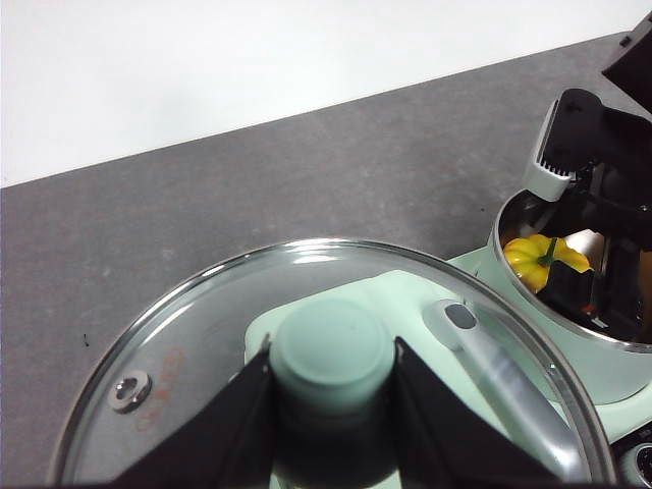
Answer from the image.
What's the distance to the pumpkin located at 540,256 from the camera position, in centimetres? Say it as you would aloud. Thirty-seven centimetres.
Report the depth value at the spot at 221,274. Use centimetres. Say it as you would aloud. Eighteen centimetres.
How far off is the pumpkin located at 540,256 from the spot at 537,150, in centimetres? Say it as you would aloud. Eleven centimetres.
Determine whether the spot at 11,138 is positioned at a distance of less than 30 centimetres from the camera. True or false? False.
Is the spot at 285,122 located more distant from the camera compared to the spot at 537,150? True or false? True.
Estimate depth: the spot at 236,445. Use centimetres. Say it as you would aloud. Eight centimetres.
